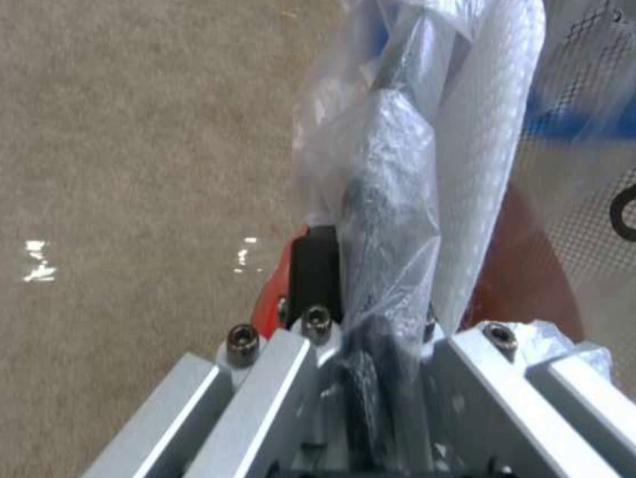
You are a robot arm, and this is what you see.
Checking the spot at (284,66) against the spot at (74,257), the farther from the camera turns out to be the spot at (284,66).
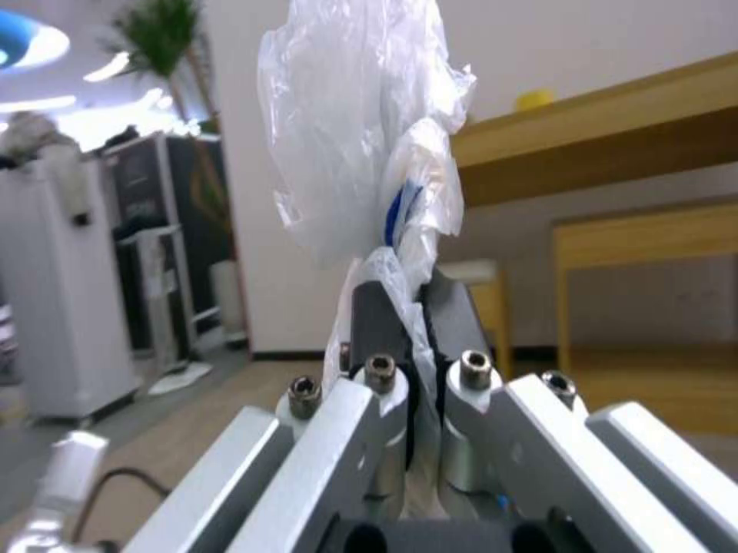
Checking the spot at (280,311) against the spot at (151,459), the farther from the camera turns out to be the spot at (280,311).
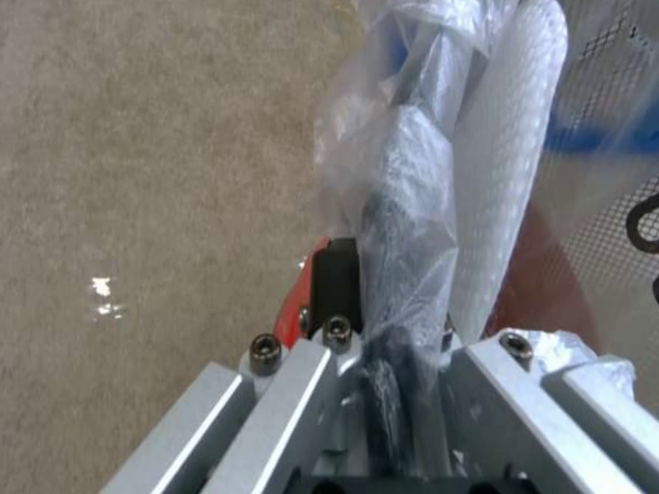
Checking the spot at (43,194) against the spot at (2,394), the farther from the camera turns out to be the spot at (43,194).
